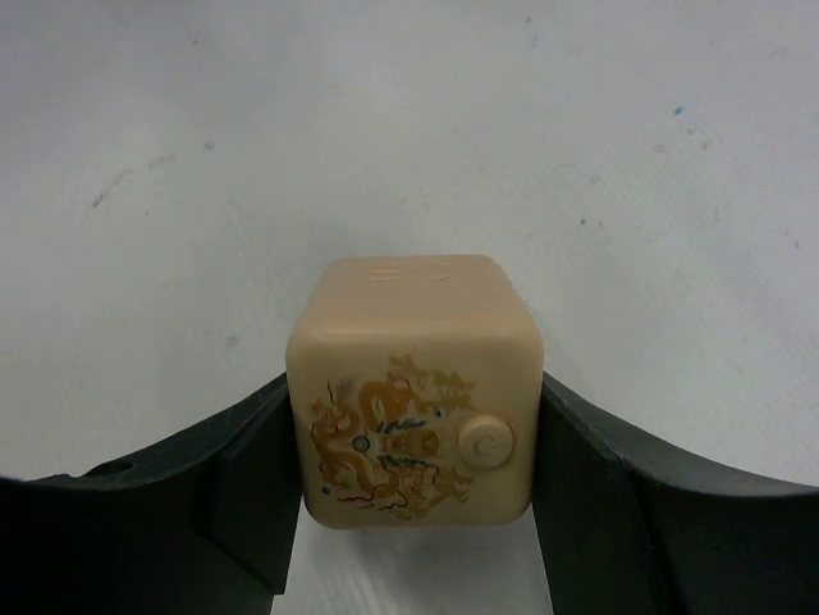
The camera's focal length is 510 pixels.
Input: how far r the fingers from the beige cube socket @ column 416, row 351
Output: roughly 4.9 centimeters
